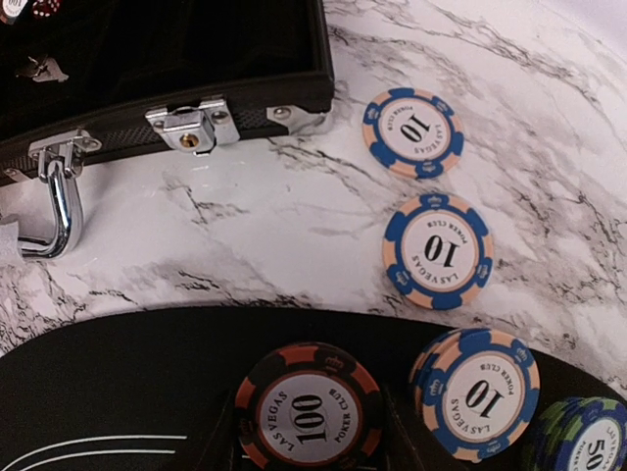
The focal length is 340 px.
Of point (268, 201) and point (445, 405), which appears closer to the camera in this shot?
point (445, 405)

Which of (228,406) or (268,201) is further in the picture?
(268,201)

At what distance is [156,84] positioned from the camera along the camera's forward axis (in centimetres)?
9.2

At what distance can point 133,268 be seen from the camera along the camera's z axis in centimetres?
11.3

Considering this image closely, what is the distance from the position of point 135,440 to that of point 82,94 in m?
0.12

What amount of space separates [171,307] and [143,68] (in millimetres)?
79

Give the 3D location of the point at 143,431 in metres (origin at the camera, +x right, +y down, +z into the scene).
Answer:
(-0.057, 0.069, 0.095)

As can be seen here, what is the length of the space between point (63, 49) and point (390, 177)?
191 millimetres

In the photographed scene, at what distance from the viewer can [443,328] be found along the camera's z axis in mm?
100

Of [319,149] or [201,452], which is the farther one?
[319,149]

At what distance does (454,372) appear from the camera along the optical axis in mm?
84

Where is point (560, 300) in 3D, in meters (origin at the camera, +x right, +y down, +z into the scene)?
(0.097, 0.026, 0.101)

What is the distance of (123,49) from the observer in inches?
4.68

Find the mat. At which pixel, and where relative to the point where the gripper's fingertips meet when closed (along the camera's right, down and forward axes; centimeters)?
(118, 392), offset (-6.8, 0.5, 0.6)

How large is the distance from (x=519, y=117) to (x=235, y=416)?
15.7 centimetres

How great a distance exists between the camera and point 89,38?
0.449 feet

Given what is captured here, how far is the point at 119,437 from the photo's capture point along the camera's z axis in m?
0.10

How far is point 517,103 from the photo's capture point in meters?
0.12
